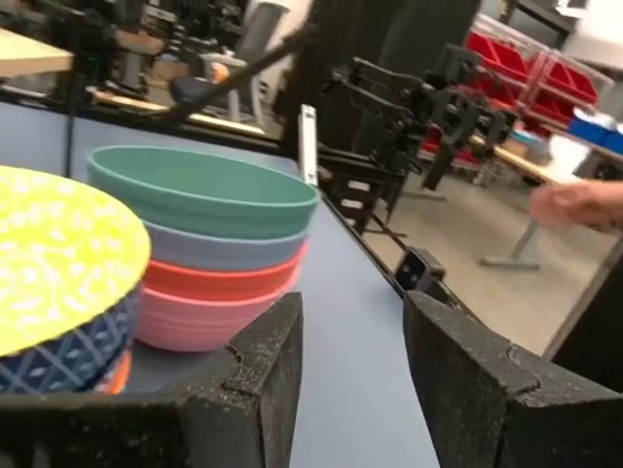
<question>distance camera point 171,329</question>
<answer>26.6 cm</answer>
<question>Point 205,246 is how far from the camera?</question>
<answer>24.1 cm</answer>
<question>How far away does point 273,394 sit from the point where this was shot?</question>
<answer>6.8 cm</answer>
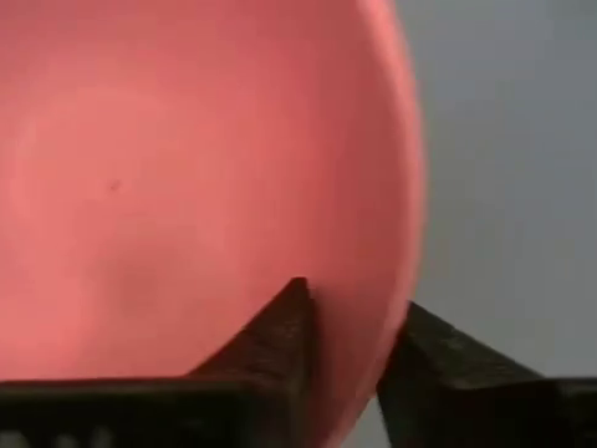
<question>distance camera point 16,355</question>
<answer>12.5 cm</answer>
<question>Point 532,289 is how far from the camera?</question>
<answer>16.5 cm</answer>
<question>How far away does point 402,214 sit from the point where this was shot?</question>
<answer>7.6 cm</answer>
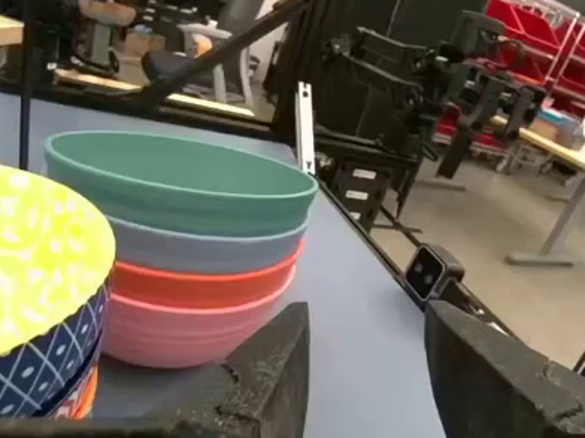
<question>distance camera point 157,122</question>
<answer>75.9 cm</answer>
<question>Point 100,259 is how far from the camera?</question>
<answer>15.8 cm</answer>
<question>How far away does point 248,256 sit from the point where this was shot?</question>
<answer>25.8 cm</answer>
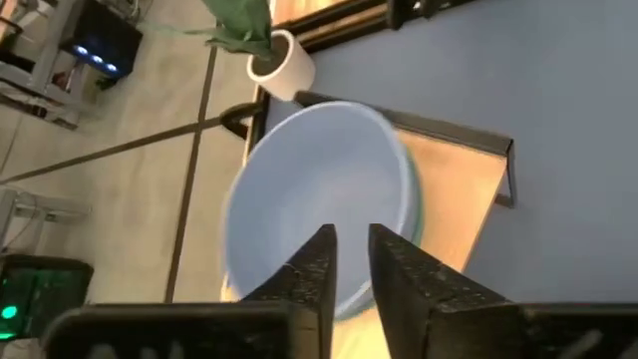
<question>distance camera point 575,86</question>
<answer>38.2 cm</answer>
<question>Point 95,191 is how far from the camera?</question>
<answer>249.5 cm</answer>
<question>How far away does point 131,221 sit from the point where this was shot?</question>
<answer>213.9 cm</answer>
